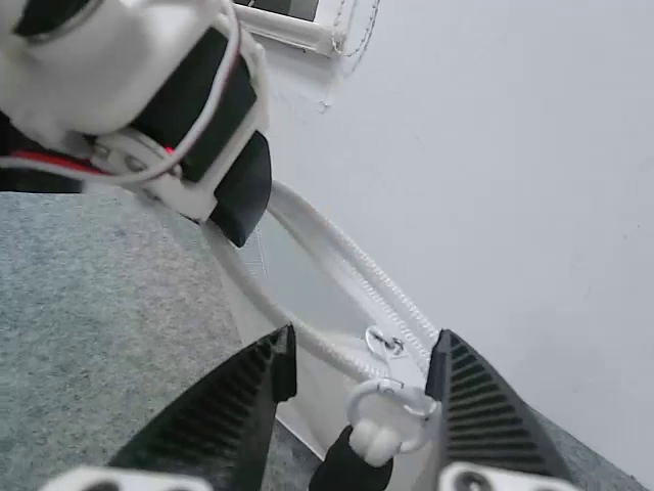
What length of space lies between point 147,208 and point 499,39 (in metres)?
0.42

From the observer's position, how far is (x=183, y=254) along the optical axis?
0.48 m

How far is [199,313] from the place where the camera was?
1.336 feet

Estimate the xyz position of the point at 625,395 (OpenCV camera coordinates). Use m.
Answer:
(0.248, 0.128, 0.396)

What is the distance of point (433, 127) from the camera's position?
19.56 inches

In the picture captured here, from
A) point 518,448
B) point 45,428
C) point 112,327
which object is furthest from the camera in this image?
point 112,327

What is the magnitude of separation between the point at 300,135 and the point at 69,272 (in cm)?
34.4

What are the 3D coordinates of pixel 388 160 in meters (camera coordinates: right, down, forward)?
(0.061, -0.101, 0.538)

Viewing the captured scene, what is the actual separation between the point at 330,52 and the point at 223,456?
579 millimetres

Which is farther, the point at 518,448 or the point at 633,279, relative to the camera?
the point at 633,279

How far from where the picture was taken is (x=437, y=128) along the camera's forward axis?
0.49m

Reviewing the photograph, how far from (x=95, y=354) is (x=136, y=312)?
57 millimetres

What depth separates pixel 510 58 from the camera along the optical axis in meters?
0.44

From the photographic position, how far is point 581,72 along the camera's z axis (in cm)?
40.4

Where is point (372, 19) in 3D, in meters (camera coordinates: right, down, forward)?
(0.042, -0.266, 0.543)

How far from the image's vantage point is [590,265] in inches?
15.80

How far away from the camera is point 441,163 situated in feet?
1.61

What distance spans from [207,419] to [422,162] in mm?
454

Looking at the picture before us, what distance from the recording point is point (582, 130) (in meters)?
0.40

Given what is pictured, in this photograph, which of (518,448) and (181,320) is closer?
(518,448)

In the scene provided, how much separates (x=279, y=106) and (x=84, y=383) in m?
0.46

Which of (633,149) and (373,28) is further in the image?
(373,28)

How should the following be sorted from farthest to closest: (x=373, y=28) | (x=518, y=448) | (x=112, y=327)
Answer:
(x=373, y=28), (x=112, y=327), (x=518, y=448)
